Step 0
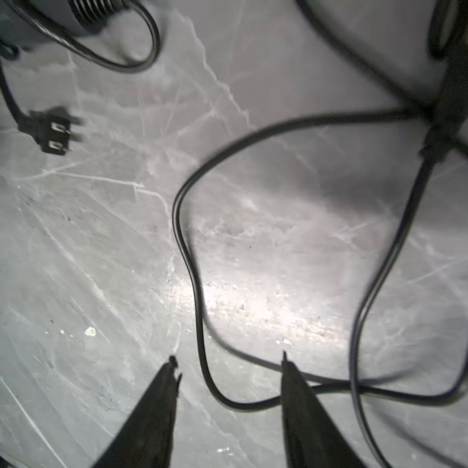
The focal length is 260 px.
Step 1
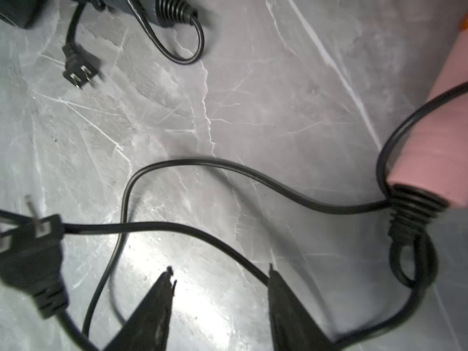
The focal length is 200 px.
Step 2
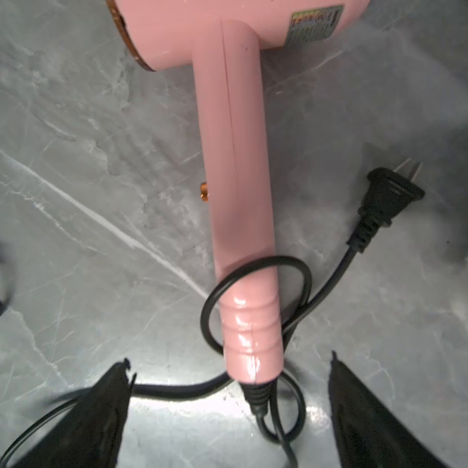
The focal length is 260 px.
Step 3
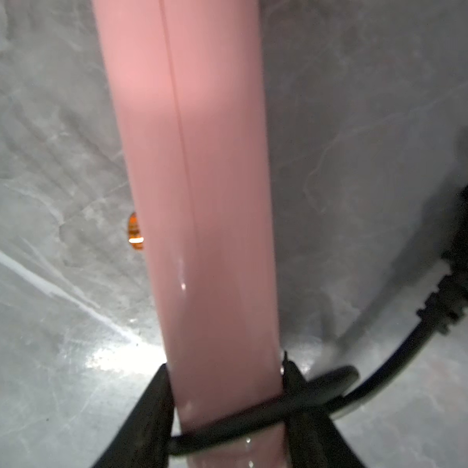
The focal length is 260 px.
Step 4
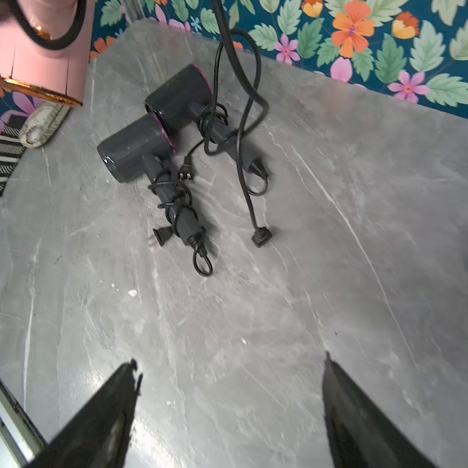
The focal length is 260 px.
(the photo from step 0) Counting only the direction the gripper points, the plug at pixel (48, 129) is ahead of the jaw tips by 0.146 meters.
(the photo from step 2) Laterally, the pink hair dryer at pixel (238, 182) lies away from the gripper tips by 0.008 meters right.
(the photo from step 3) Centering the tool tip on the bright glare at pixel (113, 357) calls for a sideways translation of 0.046 meters left.
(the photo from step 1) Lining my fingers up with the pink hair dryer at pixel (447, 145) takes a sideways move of 0.122 meters right.
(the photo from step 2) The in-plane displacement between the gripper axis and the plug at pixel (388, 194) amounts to 0.091 meters right and 0.039 meters up.
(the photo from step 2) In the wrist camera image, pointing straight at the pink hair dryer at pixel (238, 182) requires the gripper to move up.
